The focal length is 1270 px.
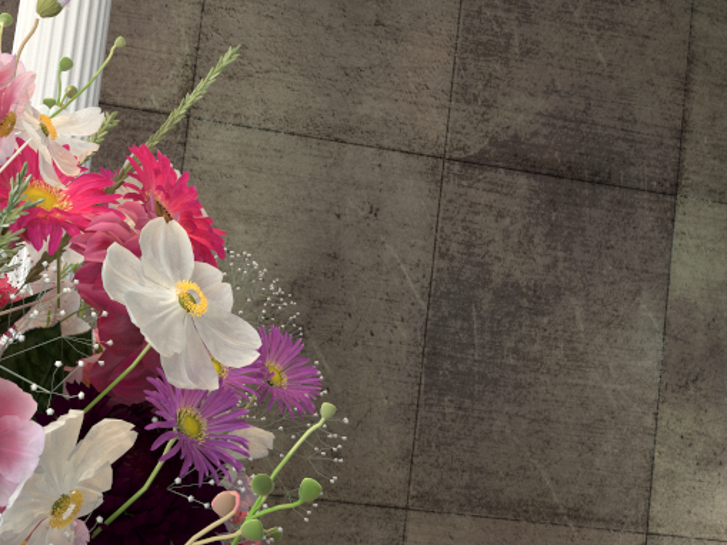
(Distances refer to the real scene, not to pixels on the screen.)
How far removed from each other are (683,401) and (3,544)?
11.7 feet

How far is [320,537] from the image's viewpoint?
138 inches

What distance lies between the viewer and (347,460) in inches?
139

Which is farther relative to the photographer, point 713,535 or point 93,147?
point 713,535

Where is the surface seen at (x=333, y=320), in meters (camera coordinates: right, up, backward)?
(-0.09, -0.13, -3.56)

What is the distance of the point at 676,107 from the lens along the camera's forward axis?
3.89 m

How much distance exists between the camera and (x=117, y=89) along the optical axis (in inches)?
136

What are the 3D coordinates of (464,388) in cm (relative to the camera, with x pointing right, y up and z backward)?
(29, -33, -365)

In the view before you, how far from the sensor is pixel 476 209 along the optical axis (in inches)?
146

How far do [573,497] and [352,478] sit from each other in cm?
66

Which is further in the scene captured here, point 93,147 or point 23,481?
point 93,147

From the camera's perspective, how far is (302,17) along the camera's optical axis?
360 centimetres

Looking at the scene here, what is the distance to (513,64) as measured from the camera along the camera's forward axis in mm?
3761

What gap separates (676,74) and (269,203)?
1.33m

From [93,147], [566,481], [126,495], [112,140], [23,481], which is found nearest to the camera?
[23,481]

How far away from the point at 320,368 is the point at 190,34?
1.00 meters

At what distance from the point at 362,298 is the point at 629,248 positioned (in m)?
0.84

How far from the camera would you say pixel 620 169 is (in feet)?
12.5

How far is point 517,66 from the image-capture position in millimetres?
3764

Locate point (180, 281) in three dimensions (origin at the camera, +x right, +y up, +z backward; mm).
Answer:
(-69, -3, -473)

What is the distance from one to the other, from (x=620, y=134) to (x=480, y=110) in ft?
1.46

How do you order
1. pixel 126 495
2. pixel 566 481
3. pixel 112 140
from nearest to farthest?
pixel 126 495 < pixel 112 140 < pixel 566 481

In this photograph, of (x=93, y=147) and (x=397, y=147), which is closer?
(x=93, y=147)
